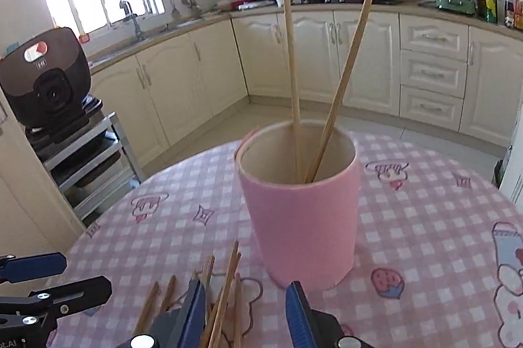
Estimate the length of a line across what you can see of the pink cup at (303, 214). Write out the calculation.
Real size ≈ 12.6 cm
Edges: (292, 123), (313, 289)
Size in the image = √((313 − 292)² + (289 − 123)²) = 167 px
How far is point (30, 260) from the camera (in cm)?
17.9
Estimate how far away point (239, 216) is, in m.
0.304
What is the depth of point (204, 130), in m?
1.992
